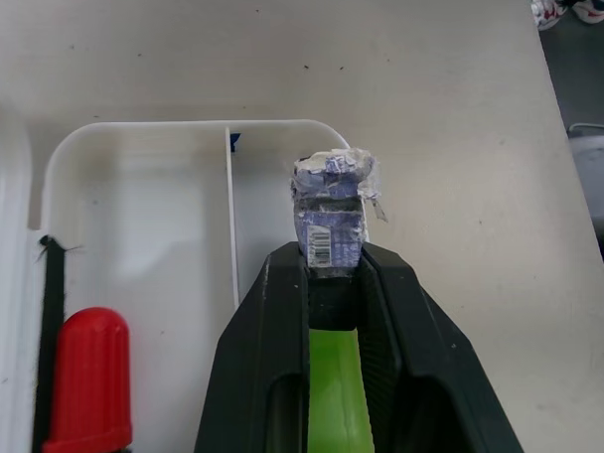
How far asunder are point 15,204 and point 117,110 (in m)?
0.046

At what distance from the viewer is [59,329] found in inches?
3.94

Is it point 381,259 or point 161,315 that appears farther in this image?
point 161,315

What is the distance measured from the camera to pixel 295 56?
0.154 metres

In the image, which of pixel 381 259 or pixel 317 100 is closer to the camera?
pixel 381 259

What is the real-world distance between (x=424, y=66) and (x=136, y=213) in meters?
0.131

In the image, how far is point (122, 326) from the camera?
0.104 m

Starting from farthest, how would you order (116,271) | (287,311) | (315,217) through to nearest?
(116,271) > (315,217) > (287,311)

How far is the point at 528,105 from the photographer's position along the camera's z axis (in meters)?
0.171

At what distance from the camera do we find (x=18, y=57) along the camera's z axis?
0.137 m

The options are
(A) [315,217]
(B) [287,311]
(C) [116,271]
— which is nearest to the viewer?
(B) [287,311]

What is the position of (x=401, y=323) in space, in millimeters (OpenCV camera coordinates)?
(16, 16, 65)

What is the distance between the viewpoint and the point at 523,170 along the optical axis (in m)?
0.160

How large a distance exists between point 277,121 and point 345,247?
0.063 meters

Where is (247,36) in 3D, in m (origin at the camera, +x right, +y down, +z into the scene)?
(-0.021, -0.075, 0.154)

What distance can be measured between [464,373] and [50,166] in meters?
0.120

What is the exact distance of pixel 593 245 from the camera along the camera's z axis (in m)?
0.154

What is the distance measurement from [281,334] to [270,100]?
10.4 cm

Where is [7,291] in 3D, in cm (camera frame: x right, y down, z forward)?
(-7.5, 1.7, 9.8)

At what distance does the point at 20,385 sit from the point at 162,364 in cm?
3.4

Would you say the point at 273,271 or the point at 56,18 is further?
the point at 56,18

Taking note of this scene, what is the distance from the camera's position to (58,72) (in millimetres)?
137

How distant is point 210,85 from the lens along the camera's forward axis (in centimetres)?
14.3
